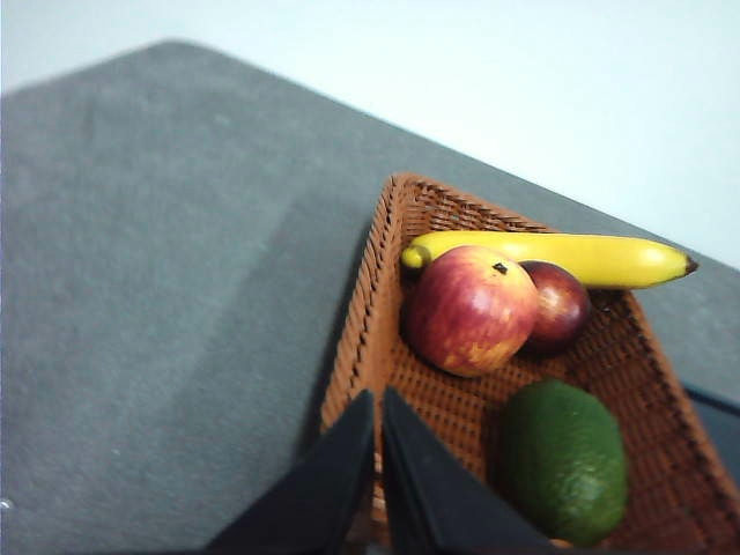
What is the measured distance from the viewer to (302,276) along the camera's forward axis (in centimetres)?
35.1

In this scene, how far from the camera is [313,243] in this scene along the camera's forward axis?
38.9cm

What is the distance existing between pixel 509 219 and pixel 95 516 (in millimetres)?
330

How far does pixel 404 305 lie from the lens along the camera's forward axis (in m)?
0.334

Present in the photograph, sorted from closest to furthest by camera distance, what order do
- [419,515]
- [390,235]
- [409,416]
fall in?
[419,515] < [409,416] < [390,235]

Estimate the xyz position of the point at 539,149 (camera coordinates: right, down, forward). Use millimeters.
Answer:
(219, -175, 717)

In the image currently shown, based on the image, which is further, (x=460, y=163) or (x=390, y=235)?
(x=460, y=163)

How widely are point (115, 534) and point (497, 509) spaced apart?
167 millimetres

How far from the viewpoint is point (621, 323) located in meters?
0.361

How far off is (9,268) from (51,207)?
6.1cm

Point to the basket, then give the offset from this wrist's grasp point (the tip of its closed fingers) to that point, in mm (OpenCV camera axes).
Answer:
(372,301), offset (-4, -19, 127)

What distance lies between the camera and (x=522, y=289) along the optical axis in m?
0.290

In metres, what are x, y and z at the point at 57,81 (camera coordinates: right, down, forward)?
(-0.265, -0.162, 0.434)

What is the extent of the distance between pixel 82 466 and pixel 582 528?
0.648 feet

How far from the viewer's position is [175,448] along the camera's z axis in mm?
221

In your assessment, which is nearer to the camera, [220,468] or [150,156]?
[220,468]

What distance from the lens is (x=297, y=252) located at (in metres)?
0.372

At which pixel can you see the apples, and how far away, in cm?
(468, 308), 27.6 cm

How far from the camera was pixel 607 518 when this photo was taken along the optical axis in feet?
0.709
